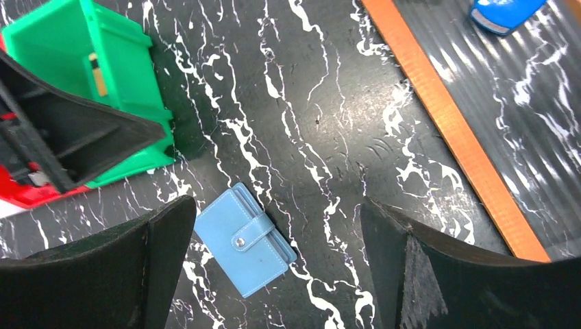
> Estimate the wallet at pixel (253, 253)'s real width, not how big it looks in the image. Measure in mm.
103 millimetres
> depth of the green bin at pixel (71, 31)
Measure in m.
0.309 metres
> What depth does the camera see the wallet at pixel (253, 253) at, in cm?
31.1 centimetres
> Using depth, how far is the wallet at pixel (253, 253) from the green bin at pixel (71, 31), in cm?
30.2 centimetres
